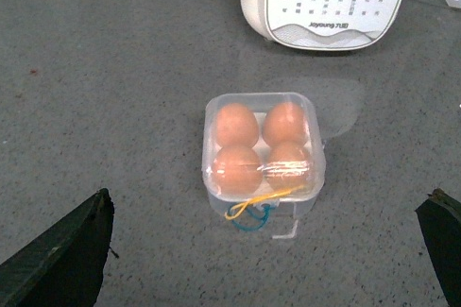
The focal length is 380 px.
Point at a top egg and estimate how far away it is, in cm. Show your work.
Pixel: (237, 127)
Edge pixels: (214, 125), (257, 125)
Size in the image = 257 - 214 = 43 px
Actual size: about 3.7 cm
Depth = focal length * actual size / size in the image = 380 * 3.7 / 43 = 32.7 cm
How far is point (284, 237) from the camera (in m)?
0.314
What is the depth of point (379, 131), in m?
0.401
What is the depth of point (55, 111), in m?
0.419
